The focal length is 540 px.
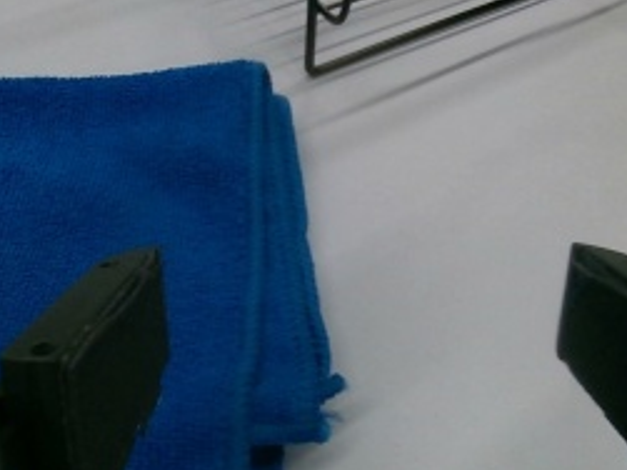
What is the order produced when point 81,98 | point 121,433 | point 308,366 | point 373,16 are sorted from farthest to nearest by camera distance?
point 373,16 → point 81,98 → point 308,366 → point 121,433

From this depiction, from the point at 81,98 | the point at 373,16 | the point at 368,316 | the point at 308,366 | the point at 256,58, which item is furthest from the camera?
the point at 373,16

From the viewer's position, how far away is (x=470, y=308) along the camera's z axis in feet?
0.60

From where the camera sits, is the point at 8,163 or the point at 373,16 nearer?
the point at 8,163

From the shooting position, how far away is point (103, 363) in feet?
0.24

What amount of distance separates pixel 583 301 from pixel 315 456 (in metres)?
0.09

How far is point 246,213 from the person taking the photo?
182mm

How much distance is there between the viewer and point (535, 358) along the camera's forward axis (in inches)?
6.89

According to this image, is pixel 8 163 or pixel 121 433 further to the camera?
pixel 8 163

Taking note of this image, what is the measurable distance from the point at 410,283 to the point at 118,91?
0.13m

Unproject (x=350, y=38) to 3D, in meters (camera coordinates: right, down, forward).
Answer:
(0.018, -0.093, 0.258)

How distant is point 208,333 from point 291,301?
27mm

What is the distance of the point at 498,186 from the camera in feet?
0.70

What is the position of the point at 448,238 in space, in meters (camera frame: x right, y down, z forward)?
(0.049, 0.001, 0.199)

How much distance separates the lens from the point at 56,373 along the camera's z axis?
6.3 centimetres

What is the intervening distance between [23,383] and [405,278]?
14.1 cm

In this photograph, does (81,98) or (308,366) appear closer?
(308,366)

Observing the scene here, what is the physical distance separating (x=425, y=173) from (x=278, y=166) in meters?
0.06

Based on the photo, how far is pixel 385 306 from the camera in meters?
0.18

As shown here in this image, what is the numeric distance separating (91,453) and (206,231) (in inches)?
4.48

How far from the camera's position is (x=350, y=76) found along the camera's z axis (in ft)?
0.80

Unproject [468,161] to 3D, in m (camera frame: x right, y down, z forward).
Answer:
(0.063, -0.030, 0.221)

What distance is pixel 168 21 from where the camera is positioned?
255 millimetres
